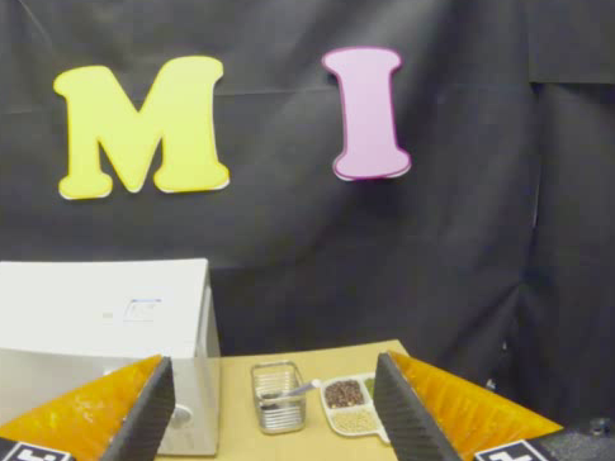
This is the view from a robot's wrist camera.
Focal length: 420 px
In the depth comparison of point [236, 75] and point [422, 207], the closer one is point [236, 75].
Point [353, 226] has a depth from the camera of 86.8 cm.
Of point [147, 37] and point [373, 302], the one sitting further away is point [373, 302].
The distance from the camera to point [25, 162] is 66.8 cm.
